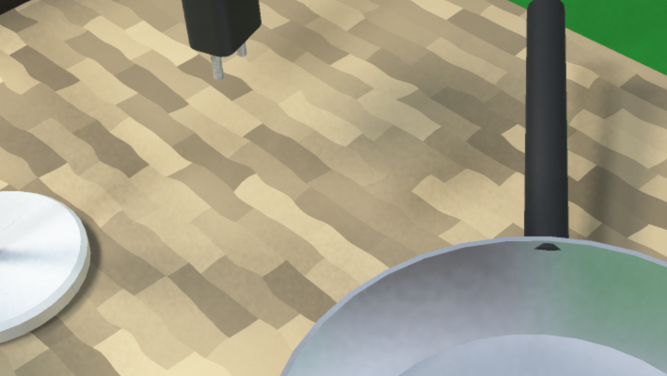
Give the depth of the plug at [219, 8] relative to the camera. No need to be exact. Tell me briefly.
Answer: The distance from the camera to the plug at [219, 8] is 44 cm.
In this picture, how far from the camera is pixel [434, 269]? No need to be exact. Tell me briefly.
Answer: Looking through the camera, pixel [434, 269] is about 53 cm away.
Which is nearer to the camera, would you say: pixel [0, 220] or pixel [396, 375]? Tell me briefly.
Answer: Between pixel [0, 220] and pixel [396, 375], the lens is nearest to pixel [396, 375].
